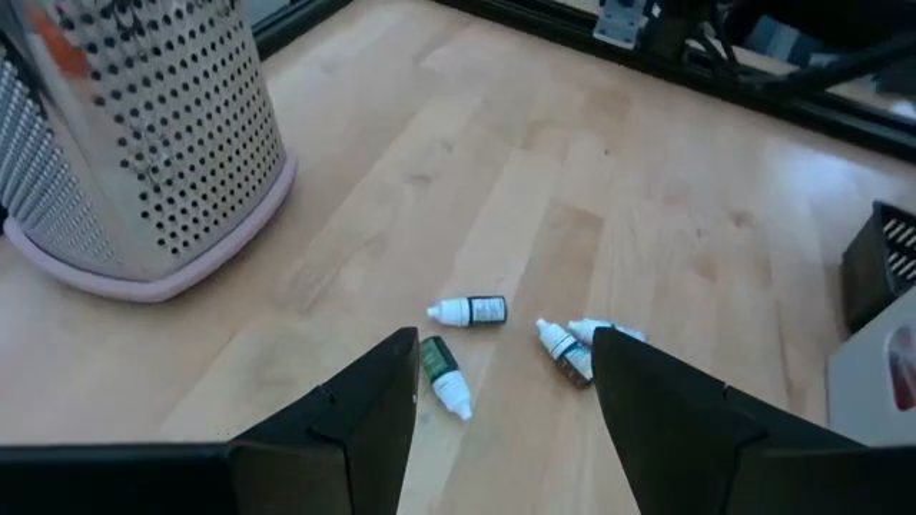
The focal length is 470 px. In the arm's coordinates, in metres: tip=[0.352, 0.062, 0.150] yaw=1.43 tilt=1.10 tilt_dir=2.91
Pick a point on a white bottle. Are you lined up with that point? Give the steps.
White bottle: at (463, 312)
Where the gripper would land if lowered straight down: below the image
Offset right in the image ≈ 0.013 m
Offset up in the image ≈ 0.108 m
Image right, in the arm's axes = (cos(yaw), sin(yaw)) = (cos(1.43), sin(1.43)) = (0.140, 0.990)
Image up, in the arm's axes = (-sin(yaw), cos(yaw)) = (-0.990, 0.140)
Move = offset right × image right + offset up × image up = 0.013 × (0.140, 0.990) + 0.108 × (-0.990, 0.140) = (-0.105, 0.028) m
New position = tip + move = (0.352, 0.062) + (-0.105, 0.028) = (0.247, 0.090) m
Distance to move = √((-0.105)² + 0.028²) = 0.109 m
Lined up (within 0.02 m)? 0.109 ≥ 0.02, so no
